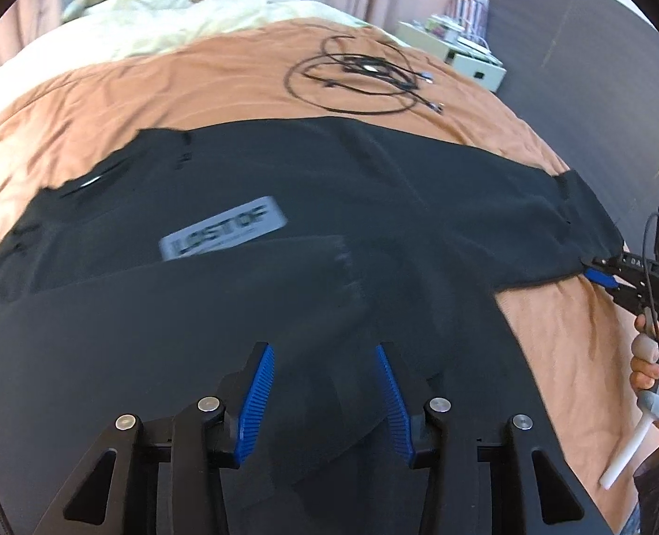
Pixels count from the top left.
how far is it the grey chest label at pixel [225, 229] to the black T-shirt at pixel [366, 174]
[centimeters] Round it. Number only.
14
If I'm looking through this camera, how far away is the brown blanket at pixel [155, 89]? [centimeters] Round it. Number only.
33
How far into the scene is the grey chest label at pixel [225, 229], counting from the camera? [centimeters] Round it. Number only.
22
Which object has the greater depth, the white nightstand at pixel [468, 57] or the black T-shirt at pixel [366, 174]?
white nightstand
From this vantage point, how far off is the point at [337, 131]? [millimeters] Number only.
304
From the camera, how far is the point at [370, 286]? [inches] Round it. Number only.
8
